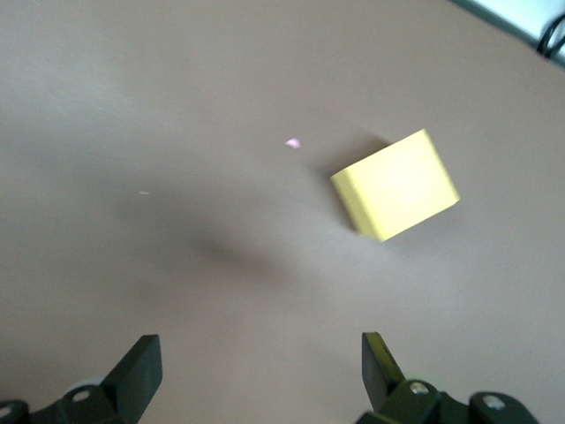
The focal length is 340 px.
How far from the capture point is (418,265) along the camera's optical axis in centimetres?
30.6

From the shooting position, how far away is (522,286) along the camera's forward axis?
31.0 centimetres

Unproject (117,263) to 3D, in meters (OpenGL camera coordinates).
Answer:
(-0.144, -0.043, -0.293)

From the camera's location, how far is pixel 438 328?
0.307m

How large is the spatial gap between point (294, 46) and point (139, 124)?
15.2 cm

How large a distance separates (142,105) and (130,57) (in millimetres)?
43

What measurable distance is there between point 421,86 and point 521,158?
0.372ft

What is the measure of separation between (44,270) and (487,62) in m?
0.433

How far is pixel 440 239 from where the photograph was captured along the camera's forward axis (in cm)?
30.7

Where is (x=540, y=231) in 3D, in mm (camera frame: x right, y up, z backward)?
(235, -17, -311)

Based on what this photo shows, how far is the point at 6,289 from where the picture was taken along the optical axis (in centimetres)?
28.9

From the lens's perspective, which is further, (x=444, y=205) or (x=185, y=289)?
(x=185, y=289)

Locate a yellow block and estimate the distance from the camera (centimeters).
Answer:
(397, 184), 24.9 centimeters

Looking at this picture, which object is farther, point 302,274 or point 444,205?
point 302,274

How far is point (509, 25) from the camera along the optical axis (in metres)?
0.313

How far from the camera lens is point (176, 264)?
0.969 feet

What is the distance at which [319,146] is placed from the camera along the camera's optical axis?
30.1cm
